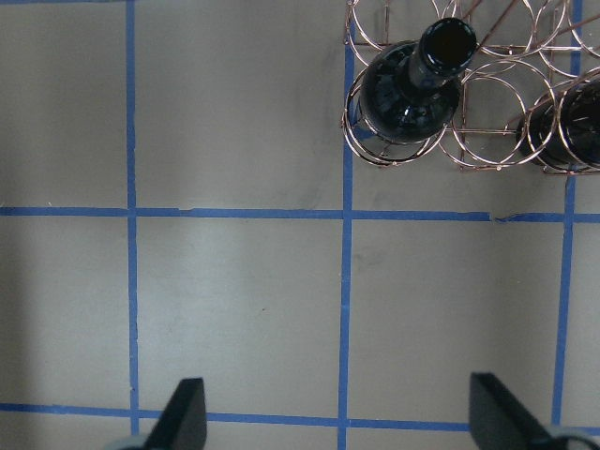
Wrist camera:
Q: Distance from the end of the fingers to the bottle @ (409, 97), please. Use a full sentence.
A: The bottle @ (409, 97) is located 198 millimetres from the end effector's fingertips.
